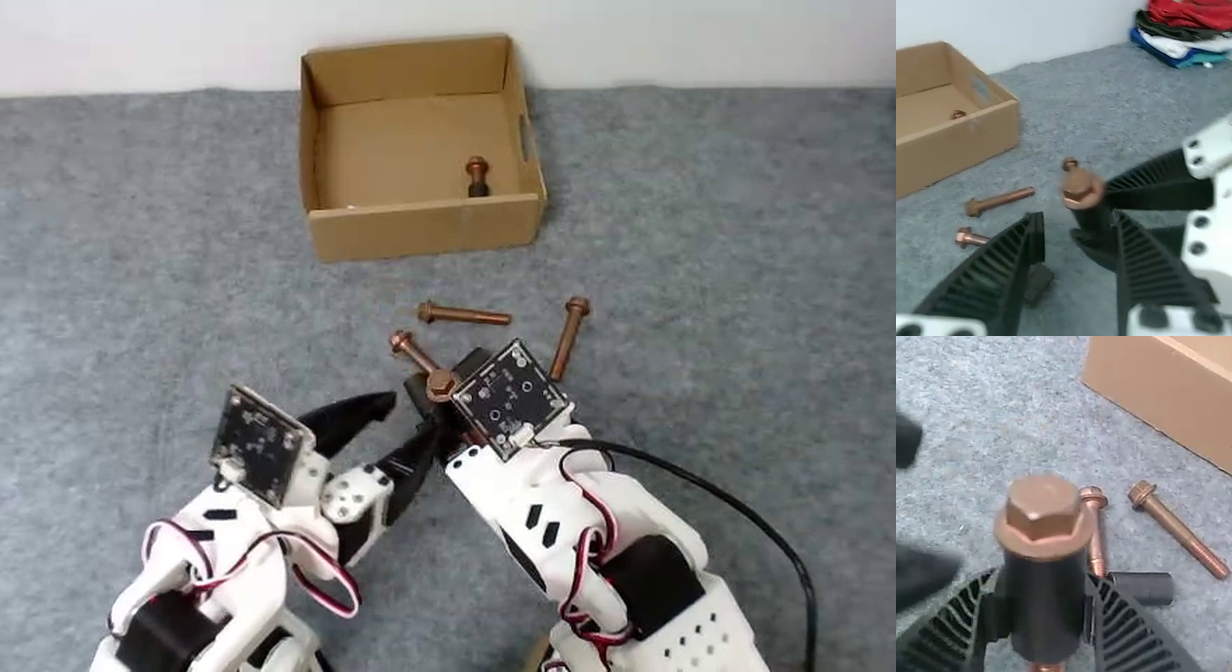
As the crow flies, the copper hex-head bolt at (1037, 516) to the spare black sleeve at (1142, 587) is 18.1cm.
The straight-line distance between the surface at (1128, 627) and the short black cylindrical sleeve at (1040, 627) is 2.0cm.
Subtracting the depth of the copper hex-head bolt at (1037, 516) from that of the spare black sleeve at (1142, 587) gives 16.9cm.
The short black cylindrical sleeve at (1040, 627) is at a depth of 10.7cm.
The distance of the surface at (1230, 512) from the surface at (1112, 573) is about 10.2cm.
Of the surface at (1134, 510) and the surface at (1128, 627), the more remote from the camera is the surface at (1134, 510).
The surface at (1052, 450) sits 31.6cm from the camera.
